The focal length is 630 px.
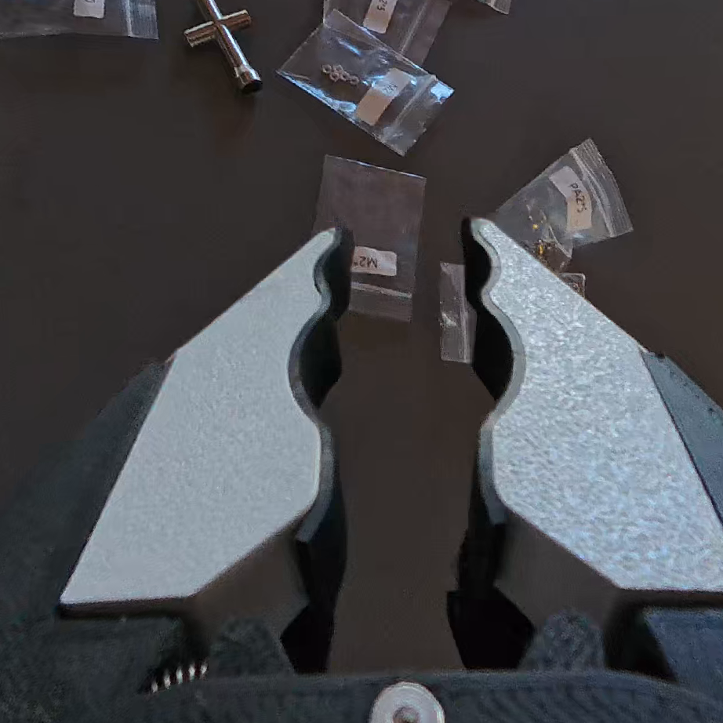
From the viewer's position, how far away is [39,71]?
0.765 feet

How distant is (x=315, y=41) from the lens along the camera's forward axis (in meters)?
0.251

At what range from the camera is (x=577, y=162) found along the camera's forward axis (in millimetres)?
239

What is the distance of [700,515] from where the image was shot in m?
0.070

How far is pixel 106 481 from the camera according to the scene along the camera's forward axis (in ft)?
0.266

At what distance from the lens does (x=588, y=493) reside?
0.243 feet
